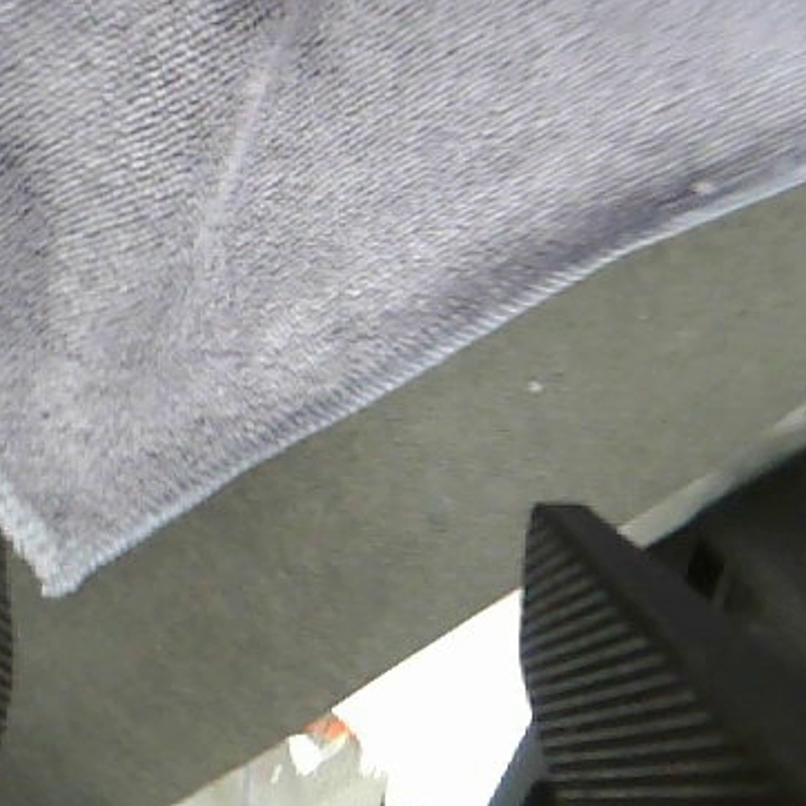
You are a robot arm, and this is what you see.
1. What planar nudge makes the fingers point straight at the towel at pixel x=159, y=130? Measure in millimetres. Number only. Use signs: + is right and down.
-14, -38
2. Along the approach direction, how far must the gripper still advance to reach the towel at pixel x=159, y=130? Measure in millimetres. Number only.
65
